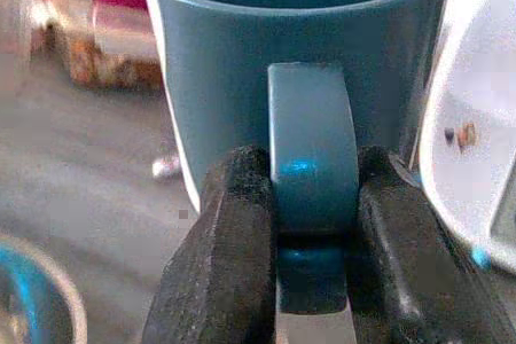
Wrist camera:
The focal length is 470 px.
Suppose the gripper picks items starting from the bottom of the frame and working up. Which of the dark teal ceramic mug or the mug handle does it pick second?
the dark teal ceramic mug

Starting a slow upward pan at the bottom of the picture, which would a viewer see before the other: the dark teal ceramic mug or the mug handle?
the mug handle

